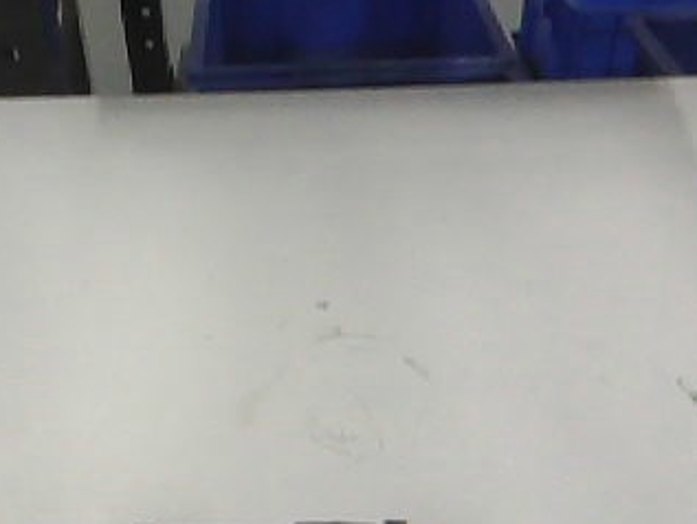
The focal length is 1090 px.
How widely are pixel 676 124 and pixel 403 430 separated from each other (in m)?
0.249

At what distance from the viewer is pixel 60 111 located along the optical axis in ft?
1.861

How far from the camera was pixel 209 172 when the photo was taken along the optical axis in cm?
52.7

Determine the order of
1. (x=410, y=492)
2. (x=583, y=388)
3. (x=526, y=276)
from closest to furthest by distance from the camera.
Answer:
(x=410, y=492), (x=583, y=388), (x=526, y=276)

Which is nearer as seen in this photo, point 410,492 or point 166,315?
point 410,492

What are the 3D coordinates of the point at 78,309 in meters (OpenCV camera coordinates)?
(-0.115, 0.020, 0.453)

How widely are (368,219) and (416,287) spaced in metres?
0.051

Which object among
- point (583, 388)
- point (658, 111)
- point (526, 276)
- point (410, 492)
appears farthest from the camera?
point (658, 111)

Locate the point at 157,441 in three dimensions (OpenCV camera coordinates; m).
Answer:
(-0.073, 0.068, 0.404)

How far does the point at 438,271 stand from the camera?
47.7 cm

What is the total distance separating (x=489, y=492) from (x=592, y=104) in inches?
10.18

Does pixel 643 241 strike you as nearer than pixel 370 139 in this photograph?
Yes

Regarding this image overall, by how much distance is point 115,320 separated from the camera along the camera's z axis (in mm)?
449

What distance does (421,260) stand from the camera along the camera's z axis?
48.2 centimetres

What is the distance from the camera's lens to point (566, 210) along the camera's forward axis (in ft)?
1.678

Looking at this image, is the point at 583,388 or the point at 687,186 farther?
the point at 687,186

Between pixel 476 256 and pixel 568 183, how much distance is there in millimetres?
72

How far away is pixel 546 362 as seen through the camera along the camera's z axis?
17.32 inches

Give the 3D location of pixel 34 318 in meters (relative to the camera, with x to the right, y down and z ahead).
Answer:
(-0.133, 0.024, 0.449)

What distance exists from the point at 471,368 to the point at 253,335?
0.293 ft

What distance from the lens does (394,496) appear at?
39.2cm

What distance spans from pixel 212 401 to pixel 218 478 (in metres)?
0.036

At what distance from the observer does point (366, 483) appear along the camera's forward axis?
0.395 meters
